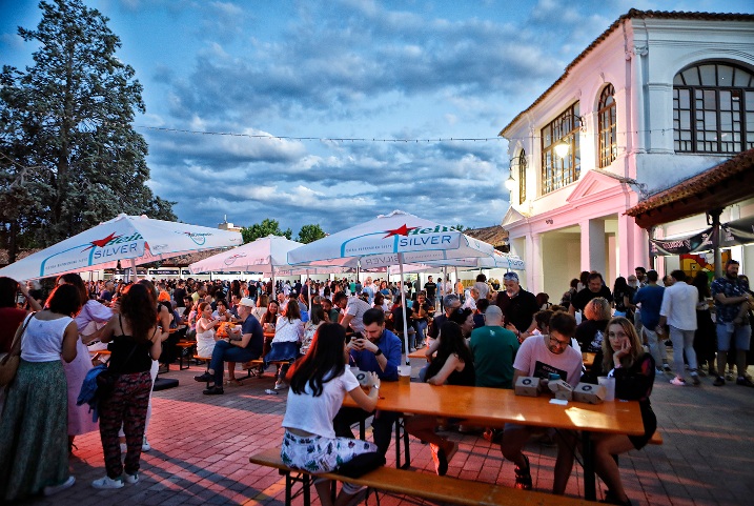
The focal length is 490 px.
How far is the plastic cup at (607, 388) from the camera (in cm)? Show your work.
Opposite edges: (606, 376), (606, 401)
Physical size ≈ 18.8 cm
Apparent size = 401 − 376 = 25 px
Distance = focal length × physical size / apparent size = 490 × 18.8 / 25 = 368.5 cm
